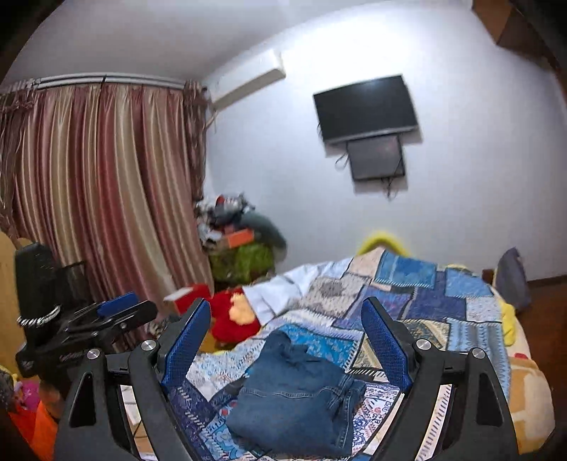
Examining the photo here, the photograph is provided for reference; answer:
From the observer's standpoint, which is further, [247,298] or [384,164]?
[384,164]

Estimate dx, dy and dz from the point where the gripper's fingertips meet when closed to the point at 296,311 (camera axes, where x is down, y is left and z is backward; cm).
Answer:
(22.6, -3.9, -63.9)

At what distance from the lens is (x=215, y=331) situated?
0.697m

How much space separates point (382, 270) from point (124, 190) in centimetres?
191.1

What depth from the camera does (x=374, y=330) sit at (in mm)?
96

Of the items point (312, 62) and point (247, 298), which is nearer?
point (247, 298)

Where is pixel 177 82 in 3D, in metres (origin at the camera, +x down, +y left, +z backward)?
(-1.771, 1.229, -1.757)

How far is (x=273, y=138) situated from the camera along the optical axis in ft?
5.999

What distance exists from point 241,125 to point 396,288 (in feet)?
6.575

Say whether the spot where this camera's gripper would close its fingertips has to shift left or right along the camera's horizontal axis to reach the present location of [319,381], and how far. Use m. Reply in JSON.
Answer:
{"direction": "right", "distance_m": 0.067}

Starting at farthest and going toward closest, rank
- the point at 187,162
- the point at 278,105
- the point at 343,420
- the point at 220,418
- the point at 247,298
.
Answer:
the point at 187,162 > the point at 278,105 > the point at 247,298 > the point at 220,418 > the point at 343,420

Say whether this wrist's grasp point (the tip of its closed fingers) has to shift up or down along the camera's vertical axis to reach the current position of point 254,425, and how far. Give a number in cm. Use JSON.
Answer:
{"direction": "down", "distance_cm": 30.2}

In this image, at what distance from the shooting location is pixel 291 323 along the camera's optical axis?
69.1 centimetres

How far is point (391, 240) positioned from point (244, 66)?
2082mm

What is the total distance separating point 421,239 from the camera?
1.424 metres

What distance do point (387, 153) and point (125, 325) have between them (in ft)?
5.305

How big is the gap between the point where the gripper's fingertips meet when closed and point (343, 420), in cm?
32.7

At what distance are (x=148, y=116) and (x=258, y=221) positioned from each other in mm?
1550

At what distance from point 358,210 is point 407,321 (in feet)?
4.029

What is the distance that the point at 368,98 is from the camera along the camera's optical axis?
1.271 m

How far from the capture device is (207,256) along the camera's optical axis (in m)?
1.945

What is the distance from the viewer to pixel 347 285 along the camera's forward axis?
84.6cm

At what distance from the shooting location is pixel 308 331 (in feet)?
2.134

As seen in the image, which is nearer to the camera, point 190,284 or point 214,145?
point 190,284

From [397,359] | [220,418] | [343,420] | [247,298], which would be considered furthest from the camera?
[247,298]

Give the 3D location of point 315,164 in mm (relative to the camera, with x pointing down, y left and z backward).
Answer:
(-621, -244, -1707)

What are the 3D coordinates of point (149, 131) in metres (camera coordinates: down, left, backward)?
(-1.030, 1.299, -1.589)
